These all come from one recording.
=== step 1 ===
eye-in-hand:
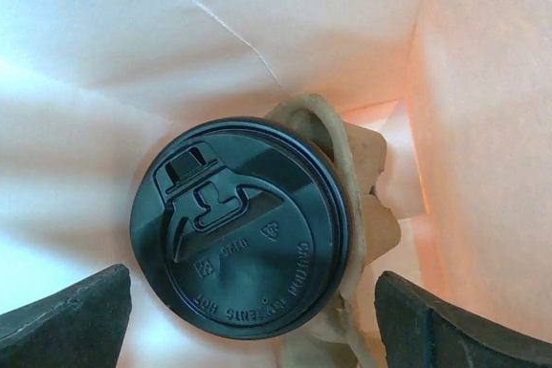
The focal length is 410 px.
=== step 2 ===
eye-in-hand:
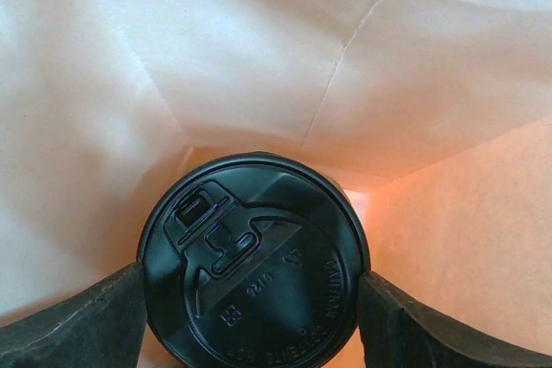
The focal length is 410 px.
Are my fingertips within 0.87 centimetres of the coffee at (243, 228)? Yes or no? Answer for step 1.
No.
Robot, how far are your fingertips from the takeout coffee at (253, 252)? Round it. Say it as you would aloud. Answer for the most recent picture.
One centimetre.
